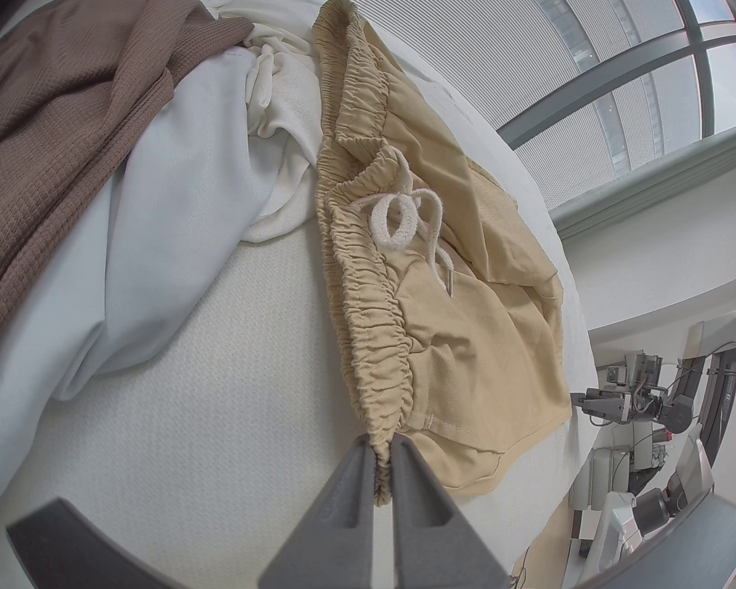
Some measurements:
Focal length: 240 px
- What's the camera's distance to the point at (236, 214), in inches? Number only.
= 3.7
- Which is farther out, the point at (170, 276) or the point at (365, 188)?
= point at (365, 188)
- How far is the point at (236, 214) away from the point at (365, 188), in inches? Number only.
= 2.6
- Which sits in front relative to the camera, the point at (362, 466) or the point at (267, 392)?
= point at (362, 466)
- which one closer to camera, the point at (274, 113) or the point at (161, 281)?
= point at (161, 281)
